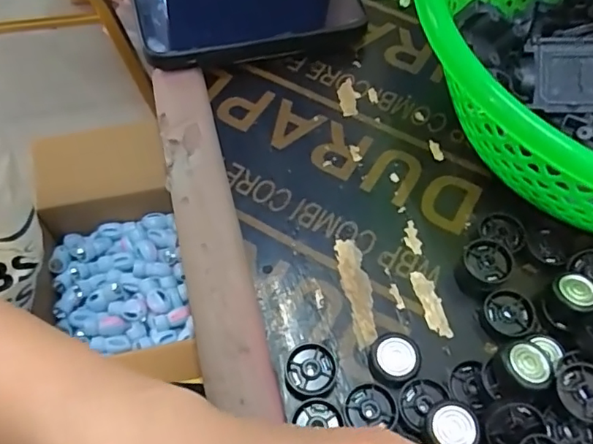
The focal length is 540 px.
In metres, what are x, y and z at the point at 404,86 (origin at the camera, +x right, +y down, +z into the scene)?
(0.071, -0.089, 0.352)

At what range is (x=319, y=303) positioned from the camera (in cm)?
27.7

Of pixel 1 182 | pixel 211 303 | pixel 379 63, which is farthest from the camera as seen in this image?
pixel 1 182

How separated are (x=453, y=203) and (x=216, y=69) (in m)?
0.172

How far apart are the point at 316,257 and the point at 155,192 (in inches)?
28.82

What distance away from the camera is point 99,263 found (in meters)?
0.950

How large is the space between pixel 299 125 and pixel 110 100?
1080mm

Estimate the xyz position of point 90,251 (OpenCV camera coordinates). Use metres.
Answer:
(-0.368, 0.053, 0.961)

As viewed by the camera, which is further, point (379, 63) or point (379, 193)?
point (379, 63)

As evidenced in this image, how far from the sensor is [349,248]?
293 mm

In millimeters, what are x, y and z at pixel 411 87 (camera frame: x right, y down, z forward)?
(75, -87, 351)

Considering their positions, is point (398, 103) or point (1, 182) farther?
point (1, 182)

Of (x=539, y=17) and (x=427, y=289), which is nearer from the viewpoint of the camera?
(x=427, y=289)

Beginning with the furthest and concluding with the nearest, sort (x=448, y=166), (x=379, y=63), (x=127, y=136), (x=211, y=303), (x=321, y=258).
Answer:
(x=127, y=136) → (x=379, y=63) → (x=448, y=166) → (x=321, y=258) → (x=211, y=303)

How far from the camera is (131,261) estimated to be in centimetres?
94.9

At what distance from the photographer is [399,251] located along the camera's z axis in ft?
0.955

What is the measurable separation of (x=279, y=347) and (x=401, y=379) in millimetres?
60

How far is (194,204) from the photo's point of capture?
297 millimetres

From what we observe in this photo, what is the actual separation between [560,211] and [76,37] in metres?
1.407

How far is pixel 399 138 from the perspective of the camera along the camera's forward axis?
330 millimetres

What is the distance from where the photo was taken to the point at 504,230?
0.950 ft

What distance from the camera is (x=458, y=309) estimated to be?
0.276 meters

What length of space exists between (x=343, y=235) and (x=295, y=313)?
0.053 m
